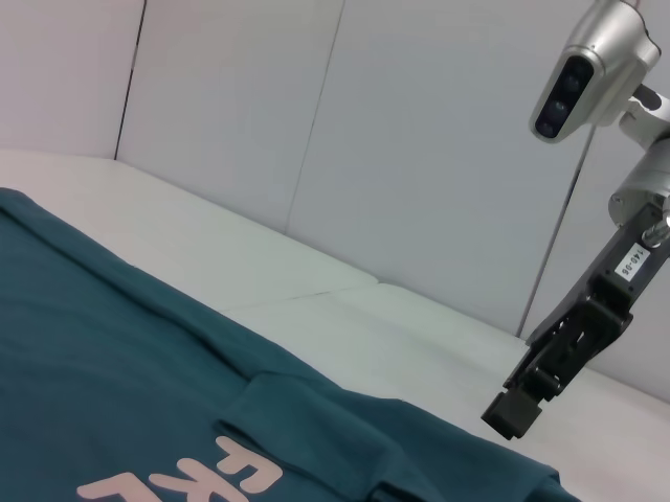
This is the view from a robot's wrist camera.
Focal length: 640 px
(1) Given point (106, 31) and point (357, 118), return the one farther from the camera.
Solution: point (106, 31)
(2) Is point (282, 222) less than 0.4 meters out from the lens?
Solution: no
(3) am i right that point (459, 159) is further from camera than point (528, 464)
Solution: yes
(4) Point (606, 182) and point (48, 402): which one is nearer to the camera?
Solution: point (48, 402)
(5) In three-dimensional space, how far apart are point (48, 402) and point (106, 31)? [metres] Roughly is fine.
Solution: 0.85
